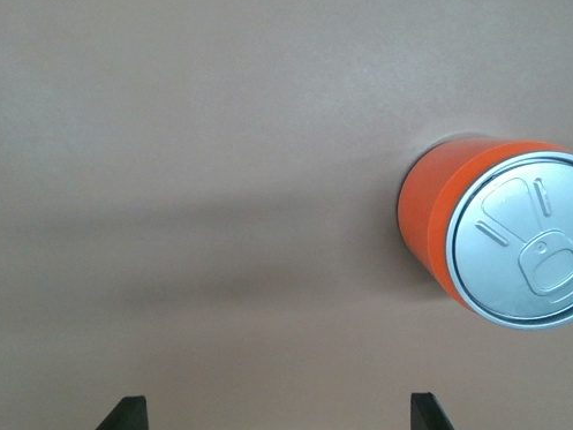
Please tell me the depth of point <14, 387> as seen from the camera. 0.680 metres.
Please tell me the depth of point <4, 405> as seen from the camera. 0.687 metres.
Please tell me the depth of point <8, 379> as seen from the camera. 0.678 metres.
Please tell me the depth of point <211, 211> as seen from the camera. 0.612 metres.
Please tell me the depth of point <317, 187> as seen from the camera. 0.596 metres.
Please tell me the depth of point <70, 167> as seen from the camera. 0.614 metres.
